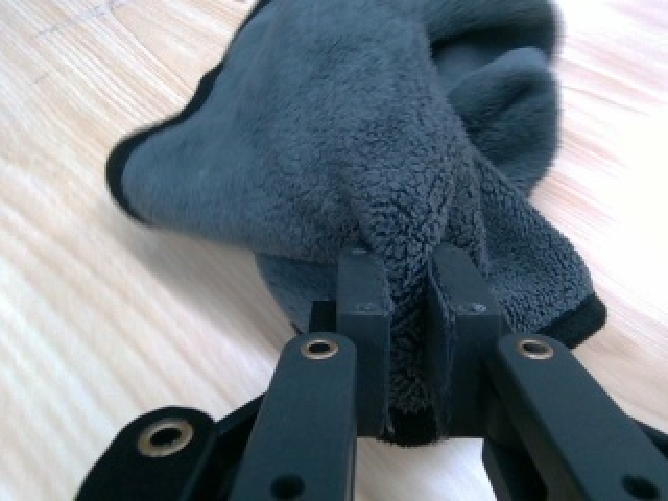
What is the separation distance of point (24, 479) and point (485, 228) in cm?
14.4

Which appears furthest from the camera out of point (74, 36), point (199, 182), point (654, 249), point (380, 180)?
point (74, 36)

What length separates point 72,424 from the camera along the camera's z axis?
0.456 feet

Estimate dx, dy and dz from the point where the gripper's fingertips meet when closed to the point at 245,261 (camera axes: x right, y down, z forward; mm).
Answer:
(-48, -2, 55)

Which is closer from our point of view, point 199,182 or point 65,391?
point 199,182

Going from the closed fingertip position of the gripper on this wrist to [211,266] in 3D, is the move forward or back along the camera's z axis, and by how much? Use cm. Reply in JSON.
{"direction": "forward", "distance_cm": 5.5}

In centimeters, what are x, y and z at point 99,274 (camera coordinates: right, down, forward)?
(-8.4, 0.9, 16.7)

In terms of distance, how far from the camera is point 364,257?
91 millimetres

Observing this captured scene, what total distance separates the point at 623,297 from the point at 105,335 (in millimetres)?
177

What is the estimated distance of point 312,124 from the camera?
0.318ft

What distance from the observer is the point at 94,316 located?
158 mm

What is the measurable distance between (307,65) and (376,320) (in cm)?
6.1

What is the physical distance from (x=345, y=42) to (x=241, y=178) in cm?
3.8

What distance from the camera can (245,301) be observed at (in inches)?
6.24

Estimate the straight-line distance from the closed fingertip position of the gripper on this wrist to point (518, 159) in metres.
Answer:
0.060

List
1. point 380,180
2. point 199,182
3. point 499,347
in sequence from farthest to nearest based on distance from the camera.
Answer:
1. point 199,182
2. point 380,180
3. point 499,347

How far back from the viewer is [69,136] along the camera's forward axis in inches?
8.13

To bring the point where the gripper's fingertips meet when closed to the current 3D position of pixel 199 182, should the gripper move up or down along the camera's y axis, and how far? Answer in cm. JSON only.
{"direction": "up", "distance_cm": 2.3}

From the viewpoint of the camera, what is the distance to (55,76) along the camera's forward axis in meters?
0.231

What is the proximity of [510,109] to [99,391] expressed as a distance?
15.0 centimetres

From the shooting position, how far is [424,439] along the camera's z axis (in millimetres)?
94

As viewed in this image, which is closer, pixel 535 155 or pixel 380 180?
pixel 380 180

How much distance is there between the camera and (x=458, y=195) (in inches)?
3.86

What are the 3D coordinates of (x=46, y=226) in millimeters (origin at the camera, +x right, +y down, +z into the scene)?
(-109, -9, 180)

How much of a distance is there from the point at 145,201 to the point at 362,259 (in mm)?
72

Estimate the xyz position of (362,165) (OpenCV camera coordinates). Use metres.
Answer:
(0.006, -0.017, 0.091)

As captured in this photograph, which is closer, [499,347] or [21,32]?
[499,347]
